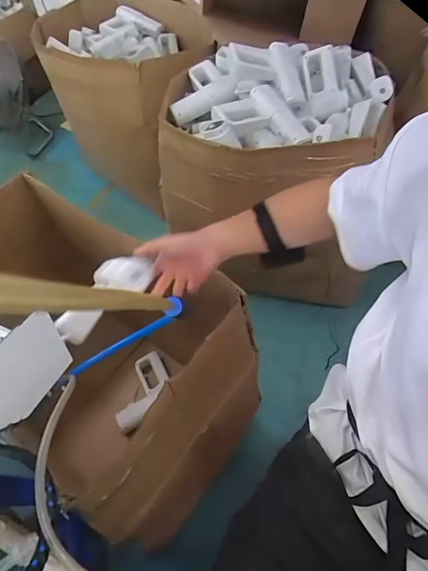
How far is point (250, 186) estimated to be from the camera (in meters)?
0.982

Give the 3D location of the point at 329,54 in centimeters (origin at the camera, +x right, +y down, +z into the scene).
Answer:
(34.0, -67.9, 112.2)

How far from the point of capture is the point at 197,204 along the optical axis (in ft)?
3.464

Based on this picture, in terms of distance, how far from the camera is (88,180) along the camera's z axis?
77.96 inches

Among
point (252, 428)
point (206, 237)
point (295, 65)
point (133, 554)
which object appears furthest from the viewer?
point (295, 65)

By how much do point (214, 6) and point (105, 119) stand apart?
1.989ft

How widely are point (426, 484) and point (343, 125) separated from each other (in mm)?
878

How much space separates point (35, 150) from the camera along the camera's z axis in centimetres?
189.3

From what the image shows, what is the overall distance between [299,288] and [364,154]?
56.3cm

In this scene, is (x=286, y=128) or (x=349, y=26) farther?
(x=349, y=26)

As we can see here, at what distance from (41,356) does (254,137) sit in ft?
2.521

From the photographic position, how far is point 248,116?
94.8cm

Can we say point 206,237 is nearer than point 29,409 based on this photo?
No

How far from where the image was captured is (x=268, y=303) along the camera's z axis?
126.2cm

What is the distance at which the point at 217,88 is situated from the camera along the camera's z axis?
1.093 m

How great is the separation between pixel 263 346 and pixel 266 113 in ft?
2.045

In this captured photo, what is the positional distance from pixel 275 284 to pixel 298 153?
0.571m

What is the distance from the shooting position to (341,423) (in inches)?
21.72

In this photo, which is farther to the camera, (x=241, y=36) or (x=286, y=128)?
(x=241, y=36)

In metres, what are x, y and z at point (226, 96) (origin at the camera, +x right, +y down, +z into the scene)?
(0.036, -0.552, 1.116)

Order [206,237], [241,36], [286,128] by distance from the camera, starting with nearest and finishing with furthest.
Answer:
[206,237] < [286,128] < [241,36]

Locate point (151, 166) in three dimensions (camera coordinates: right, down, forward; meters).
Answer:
(-0.243, -0.464, 1.496)

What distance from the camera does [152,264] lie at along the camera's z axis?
608mm
